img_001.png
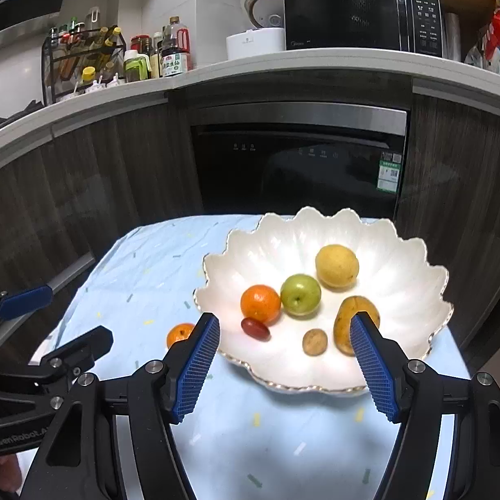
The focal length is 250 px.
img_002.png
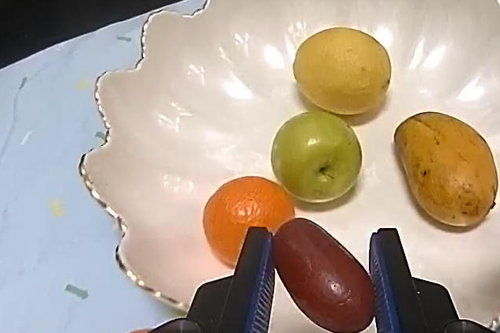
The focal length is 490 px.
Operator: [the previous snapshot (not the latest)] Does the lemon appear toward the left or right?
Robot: right
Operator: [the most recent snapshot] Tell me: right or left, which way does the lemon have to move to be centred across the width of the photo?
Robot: left
